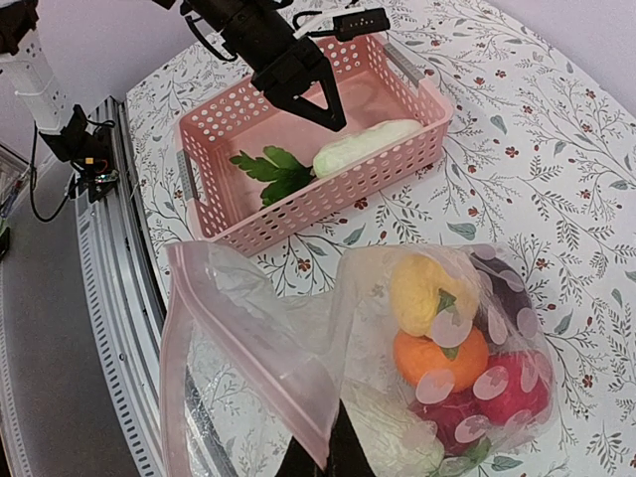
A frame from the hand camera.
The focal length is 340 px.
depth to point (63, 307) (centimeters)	46.5
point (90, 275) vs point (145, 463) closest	point (145, 463)
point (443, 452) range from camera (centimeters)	19.8
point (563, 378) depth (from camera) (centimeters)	26.0
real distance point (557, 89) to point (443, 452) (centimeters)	47.8
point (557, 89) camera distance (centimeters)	37.2
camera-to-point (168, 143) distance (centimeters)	52.3
